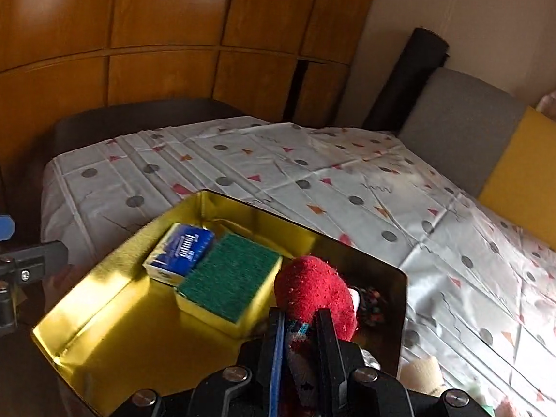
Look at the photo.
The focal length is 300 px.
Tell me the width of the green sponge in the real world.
About 8.1 centimeters
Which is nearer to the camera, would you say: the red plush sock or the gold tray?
The red plush sock
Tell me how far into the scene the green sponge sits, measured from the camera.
About 26.9 centimeters
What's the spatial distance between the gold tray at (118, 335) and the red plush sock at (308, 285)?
About 21.6 centimeters
